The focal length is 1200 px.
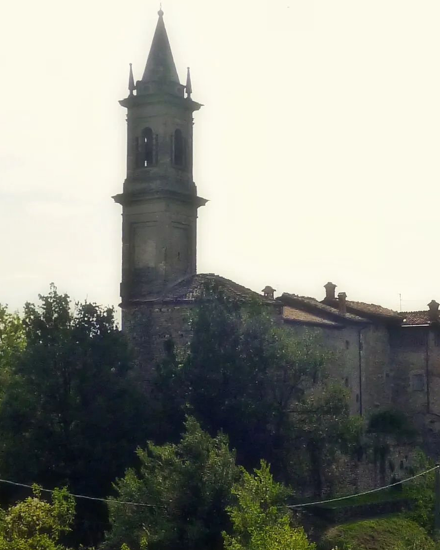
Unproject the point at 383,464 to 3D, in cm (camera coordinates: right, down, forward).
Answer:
(633, 727, 4682)

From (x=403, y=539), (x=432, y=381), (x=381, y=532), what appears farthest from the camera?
(x=432, y=381)

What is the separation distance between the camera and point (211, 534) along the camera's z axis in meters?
34.4

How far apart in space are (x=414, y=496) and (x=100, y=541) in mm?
10305

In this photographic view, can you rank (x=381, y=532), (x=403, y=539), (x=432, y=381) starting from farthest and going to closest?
(x=432, y=381) > (x=381, y=532) > (x=403, y=539)

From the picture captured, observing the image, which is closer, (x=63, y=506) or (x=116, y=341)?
(x=63, y=506)

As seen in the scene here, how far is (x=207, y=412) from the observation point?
41.1 metres

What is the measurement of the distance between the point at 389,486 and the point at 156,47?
75.5 ft

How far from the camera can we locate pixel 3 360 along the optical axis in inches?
2044

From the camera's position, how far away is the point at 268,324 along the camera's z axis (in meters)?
42.1

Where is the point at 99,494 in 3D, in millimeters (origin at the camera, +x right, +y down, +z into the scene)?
(-3852, 7028, 39806)

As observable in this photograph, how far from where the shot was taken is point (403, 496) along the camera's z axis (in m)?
43.8

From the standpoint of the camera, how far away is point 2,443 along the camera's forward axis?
40942mm

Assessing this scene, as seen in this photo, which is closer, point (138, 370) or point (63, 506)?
point (63, 506)

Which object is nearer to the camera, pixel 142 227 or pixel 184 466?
pixel 184 466

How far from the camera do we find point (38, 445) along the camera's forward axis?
1583 inches

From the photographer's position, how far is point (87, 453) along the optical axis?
40.0 metres

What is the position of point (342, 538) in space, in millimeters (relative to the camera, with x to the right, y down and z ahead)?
(3697, 7897, 36809)

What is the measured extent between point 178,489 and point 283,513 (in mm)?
3059

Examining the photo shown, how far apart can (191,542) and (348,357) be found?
16452mm

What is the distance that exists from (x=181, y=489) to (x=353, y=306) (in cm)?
2078

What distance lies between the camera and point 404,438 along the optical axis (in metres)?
49.1

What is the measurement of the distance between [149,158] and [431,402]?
16386mm
